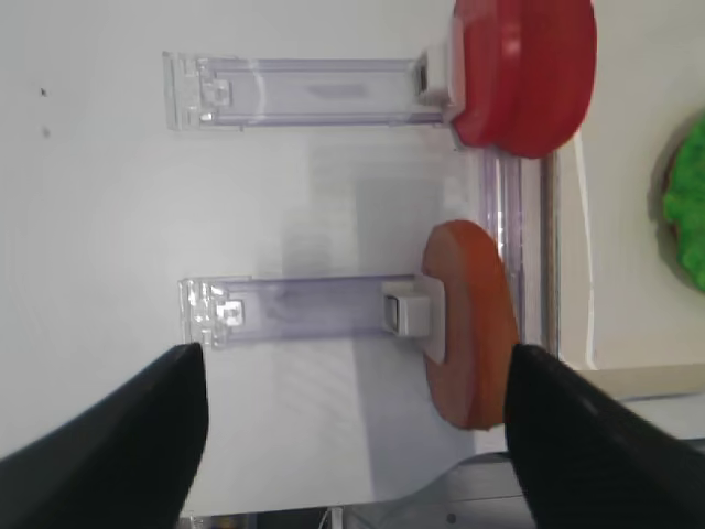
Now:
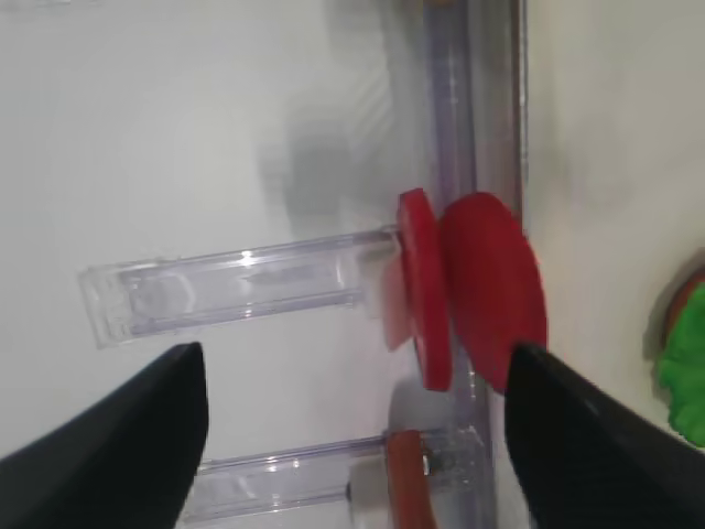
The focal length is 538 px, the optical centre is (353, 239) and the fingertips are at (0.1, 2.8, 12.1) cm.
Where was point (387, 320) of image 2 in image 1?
[453, 77]
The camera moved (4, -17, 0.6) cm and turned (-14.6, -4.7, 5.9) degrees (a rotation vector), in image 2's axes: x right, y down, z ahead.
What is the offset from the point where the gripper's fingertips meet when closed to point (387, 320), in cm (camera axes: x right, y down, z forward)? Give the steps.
Same point in image 1: (453, 77)
Lens distortion: small
Corrected for the turn = (453, 77) rotated by (14.6, 4.7, -5.9) degrees = (488, -108)
Shift in y = -108 − 320 = -428 px
Pixels from centre = -108 − 239 = -347 px
Depth = (focal length × move down − pixels from centre × move ahead) / shift = (538 × (-17) − (-347) × 0.6) / (-428) = (-9146 − (-208.2)) / (-428) = -8937.8 / (-428) = 20.9 cm
Right of the camera = (x − centre x) × depth / focal length = (387 − 353) × 20.9 / 538 = 1.3 cm
Down from the camera = (y − centre y) × depth / focal length = (320 − 239) × 20.9 / 538 = 3.1 cm
From the fingertips = (right, down, depth) − fingertips = (1.3, 3.1, 20.9) − (0.1, 2.8, 12.1) = (1.2, 0.3, 8.8) cm
Would closing now pinch that exact spot? no
